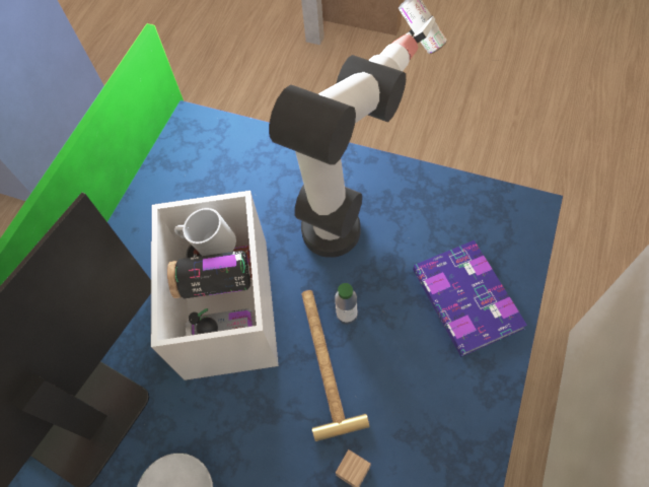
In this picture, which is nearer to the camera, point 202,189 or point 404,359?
point 404,359

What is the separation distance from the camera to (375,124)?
2498 mm

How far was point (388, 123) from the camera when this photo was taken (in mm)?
2497

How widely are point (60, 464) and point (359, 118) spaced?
2.928ft

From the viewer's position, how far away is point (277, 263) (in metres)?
1.358

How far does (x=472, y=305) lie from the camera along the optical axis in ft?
4.123

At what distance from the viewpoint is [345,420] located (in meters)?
1.160

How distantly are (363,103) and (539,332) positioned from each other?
1.284 metres

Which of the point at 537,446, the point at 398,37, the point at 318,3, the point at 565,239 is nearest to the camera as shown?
the point at 537,446

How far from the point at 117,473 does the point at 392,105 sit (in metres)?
0.915

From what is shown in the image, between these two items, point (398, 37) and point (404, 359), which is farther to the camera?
point (398, 37)

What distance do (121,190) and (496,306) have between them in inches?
36.59

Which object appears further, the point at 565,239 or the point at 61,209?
the point at 565,239

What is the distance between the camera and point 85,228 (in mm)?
940

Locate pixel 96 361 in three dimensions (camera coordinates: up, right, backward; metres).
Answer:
(-0.227, -0.437, -1.133)

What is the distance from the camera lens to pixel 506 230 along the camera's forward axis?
1363mm

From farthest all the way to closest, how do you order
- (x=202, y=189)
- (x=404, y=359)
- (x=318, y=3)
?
(x=318, y=3), (x=202, y=189), (x=404, y=359)

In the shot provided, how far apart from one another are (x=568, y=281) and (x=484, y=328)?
3.391 feet

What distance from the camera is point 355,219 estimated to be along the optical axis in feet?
4.306

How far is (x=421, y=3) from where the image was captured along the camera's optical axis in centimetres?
137.0

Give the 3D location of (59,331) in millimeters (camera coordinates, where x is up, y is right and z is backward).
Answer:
(-147, -445, -990)

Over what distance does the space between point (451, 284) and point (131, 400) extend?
718mm

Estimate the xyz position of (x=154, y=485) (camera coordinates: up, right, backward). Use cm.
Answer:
(-46.6, -32.7, -113.6)
